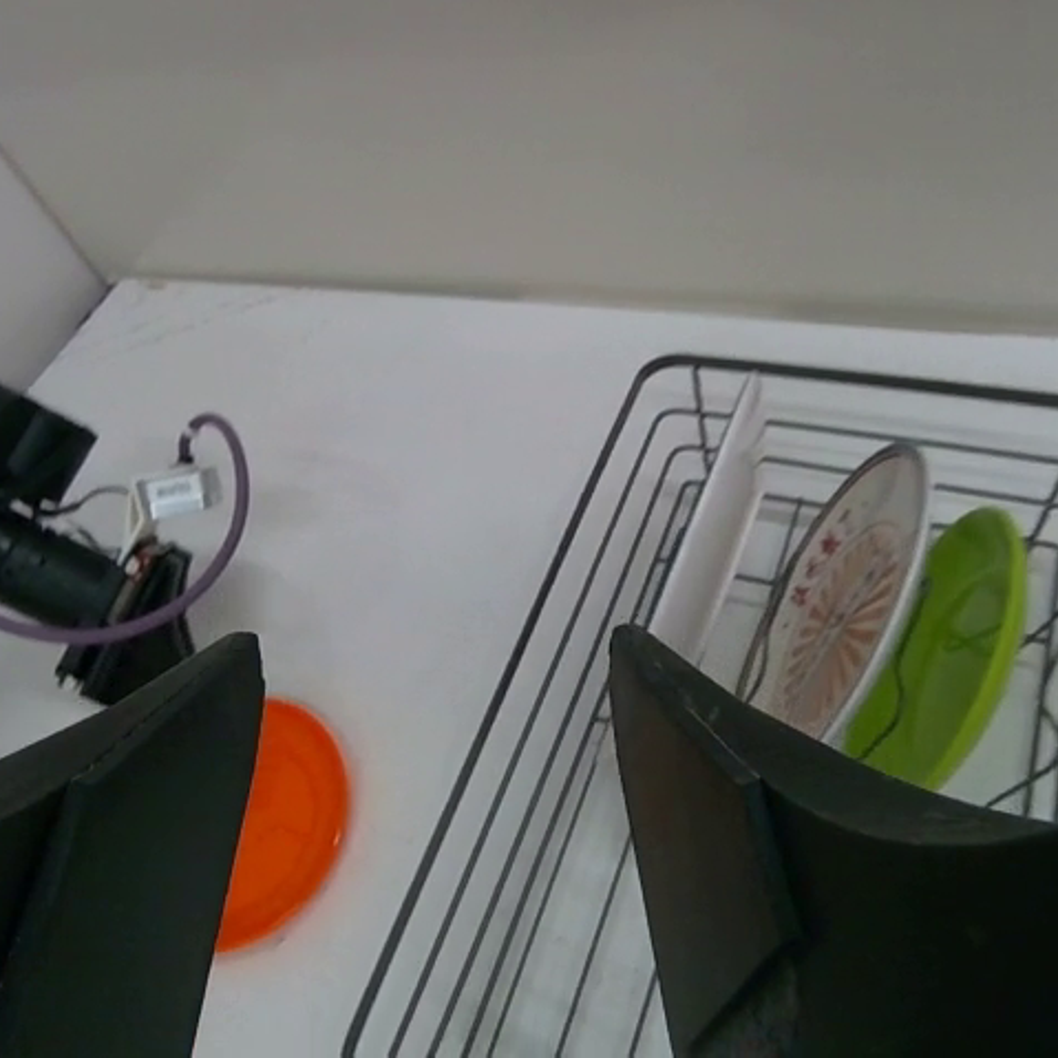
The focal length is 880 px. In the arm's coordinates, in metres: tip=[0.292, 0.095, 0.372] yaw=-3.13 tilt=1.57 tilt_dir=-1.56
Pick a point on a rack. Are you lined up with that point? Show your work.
Rack: pixel (517, 953)
Spot straight below the gripper: (655, 1035)
Gap right in the picture: about -0.064 m
Gap up in the picture: about 0.041 m
Picture right, in the arm's axes = (cos(yaw), sin(yaw)) = (cos(-3.13), sin(-3.13)) = (-1.000, -0.012)
Picture up, in the arm's axes = (-sin(yaw), cos(yaw)) = (0.012, -1.000)
Move = gap right * picture right + gap up * picture up = -0.064 * (-1.000, -0.012) + 0.041 * (0.012, -1.000) = (0.064, -0.040) m
Target = tip + move = (0.292, 0.095) + (0.064, -0.040) = (0.356, 0.055) m
Distance to move = sqrt(0.064^2 + (-0.040)^2) = 0.075 m
Lined up (within 0.02 m)? 0.075 >= 0.02, so no
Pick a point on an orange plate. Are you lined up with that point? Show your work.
Orange plate: pixel (297, 809)
Spot straight below the gripper: (655, 1035)
Gap right in the picture: about -0.192 m
Gap up in the picture: about 0.127 m
Picture right, in the arm's axes = (cos(yaw), sin(yaw)) = (cos(-3.13), sin(-3.13)) = (-1.000, -0.012)
Picture up, in the arm's axes = (-sin(yaw), cos(yaw)) = (0.012, -1.000)
Move = gap right * picture right + gap up * picture up = -0.192 * (-1.000, -0.012) + 0.127 * (0.012, -1.000) = (0.194, -0.125) m
Target = tip + move = (0.292, 0.095) + (0.194, -0.125) = (0.486, -0.030) m
Distance to move = sqrt(0.194^2 + (-0.125)^2) = 0.231 m
Lined up (within 0.02 m)? 0.231 >= 0.02, so no
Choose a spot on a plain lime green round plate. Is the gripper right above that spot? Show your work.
Plain lime green round plate: pixel (955, 659)
Spot straight below the gripper: (655, 1035)
Gap right in the picture: about 0.149 m
Gap up in the picture: about 0.107 m
Picture right, in the arm's axes = (cos(yaw), sin(yaw)) = (cos(-3.13), sin(-3.13)) = (-1.000, -0.012)
Picture up, in the arm's axes = (-sin(yaw), cos(yaw)) = (0.012, -1.000)
Move = gap right * picture right + gap up * picture up = 0.149 * (-1.000, -0.012) + 0.107 * (0.012, -1.000) = (-0.148, -0.109) m
Target = tip + move = (0.292, 0.095) + (-0.148, -0.109) = (0.144, -0.014) m
Distance to move = sqrt((-0.148)^2 + (-0.109)^2) = 0.184 m
Lined up (within 0.02 m)? 0.184 >= 0.02, so no
